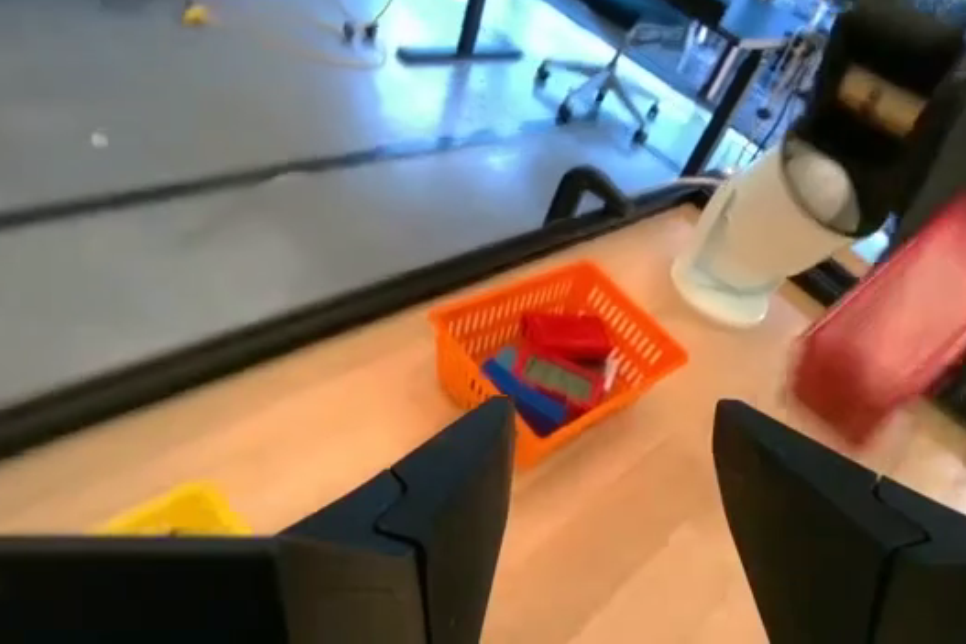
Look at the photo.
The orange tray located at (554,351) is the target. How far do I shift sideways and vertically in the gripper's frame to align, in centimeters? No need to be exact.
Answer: left 1, down 11
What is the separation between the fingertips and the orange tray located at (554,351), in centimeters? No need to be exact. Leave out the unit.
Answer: 31
